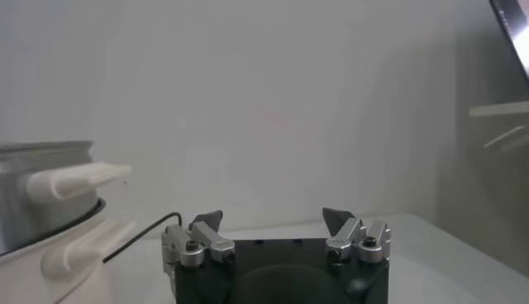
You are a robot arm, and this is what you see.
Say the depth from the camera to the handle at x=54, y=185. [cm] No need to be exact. 20 cm
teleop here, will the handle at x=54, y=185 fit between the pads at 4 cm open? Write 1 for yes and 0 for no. 1
